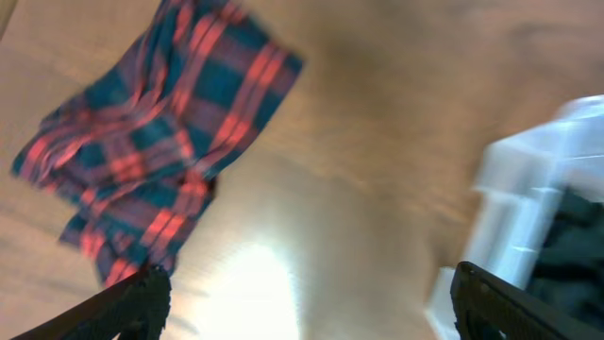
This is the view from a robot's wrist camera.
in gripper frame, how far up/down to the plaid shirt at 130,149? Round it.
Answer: down: 6cm
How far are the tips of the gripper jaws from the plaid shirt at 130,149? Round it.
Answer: 33cm
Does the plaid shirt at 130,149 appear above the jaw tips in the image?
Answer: yes
